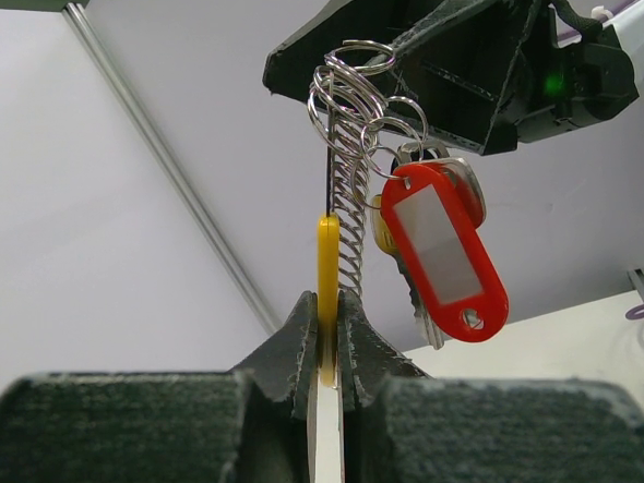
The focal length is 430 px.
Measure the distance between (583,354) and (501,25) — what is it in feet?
1.817

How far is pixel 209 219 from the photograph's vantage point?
0.986 metres

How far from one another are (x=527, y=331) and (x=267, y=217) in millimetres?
550

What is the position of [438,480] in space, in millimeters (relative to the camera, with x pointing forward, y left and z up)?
(29, -8, -17)

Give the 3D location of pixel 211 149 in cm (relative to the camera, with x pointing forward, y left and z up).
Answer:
(92.1, 23.6, 19.5)

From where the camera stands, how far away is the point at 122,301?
2.501 feet

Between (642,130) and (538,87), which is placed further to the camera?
(642,130)

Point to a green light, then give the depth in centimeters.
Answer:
(552, 84), 28.1 centimeters

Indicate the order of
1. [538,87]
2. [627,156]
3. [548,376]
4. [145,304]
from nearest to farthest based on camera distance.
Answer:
[538,87], [548,376], [627,156], [145,304]

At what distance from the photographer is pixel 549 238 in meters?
0.721

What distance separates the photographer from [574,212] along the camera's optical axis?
0.690m

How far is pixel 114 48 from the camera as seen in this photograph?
0.926m

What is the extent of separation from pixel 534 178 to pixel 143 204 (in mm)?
739

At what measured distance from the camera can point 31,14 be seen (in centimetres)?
84.9

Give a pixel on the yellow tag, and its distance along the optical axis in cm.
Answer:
(329, 262), 11.5 cm

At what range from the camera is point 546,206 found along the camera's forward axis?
27.73 inches

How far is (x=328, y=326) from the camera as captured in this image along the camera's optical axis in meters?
0.109

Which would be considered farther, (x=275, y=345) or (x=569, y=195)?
(x=569, y=195)

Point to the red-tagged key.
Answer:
(441, 251)

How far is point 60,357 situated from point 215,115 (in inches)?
20.67
